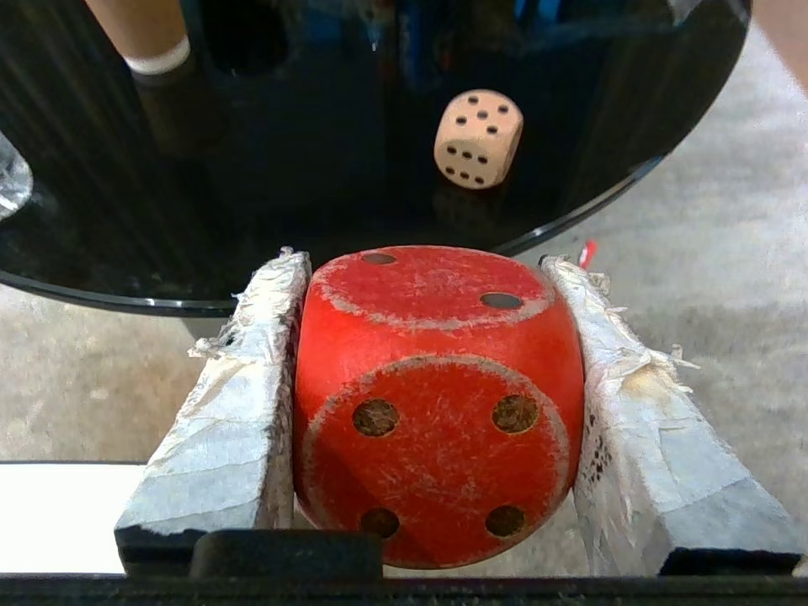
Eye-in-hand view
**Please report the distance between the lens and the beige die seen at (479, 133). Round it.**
0.36 metres

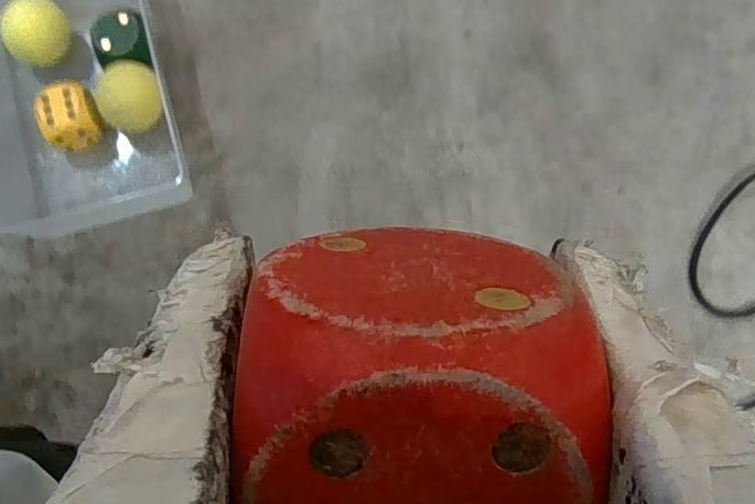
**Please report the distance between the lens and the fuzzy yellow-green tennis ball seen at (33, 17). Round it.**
0.68 metres

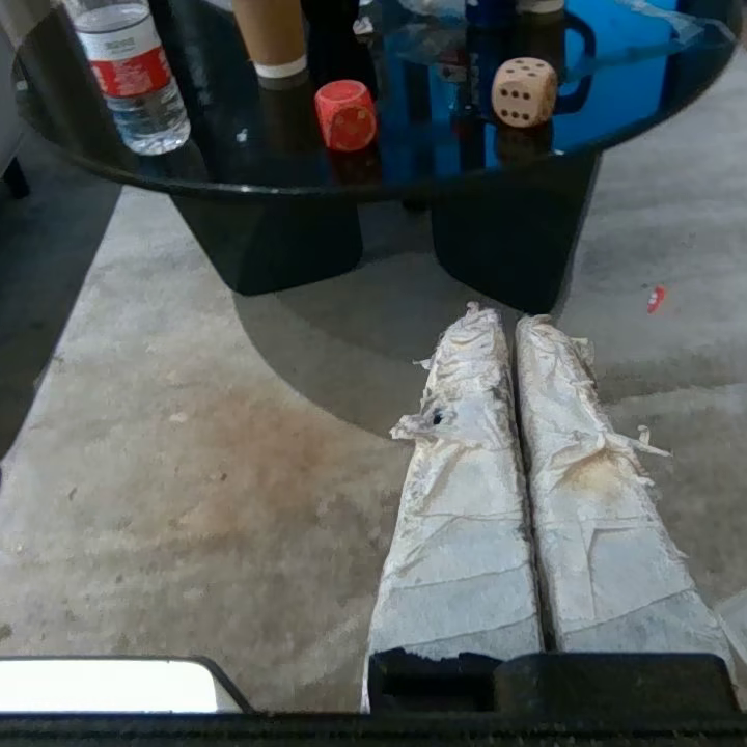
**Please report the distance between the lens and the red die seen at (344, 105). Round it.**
0.61 metres

